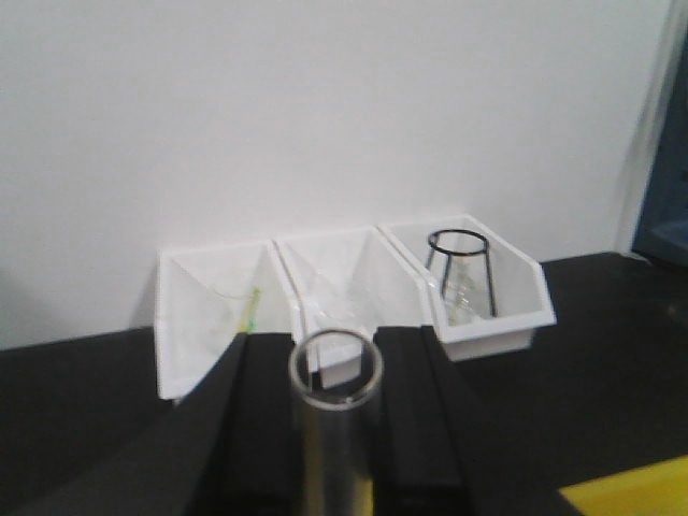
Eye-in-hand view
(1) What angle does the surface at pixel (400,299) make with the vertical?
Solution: 10°
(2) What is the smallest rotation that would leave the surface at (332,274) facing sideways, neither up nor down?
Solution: 5°
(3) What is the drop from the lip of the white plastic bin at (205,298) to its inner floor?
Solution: 10 cm
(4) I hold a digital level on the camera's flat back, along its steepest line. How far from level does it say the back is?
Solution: 63°
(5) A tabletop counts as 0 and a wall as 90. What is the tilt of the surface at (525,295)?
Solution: 83°
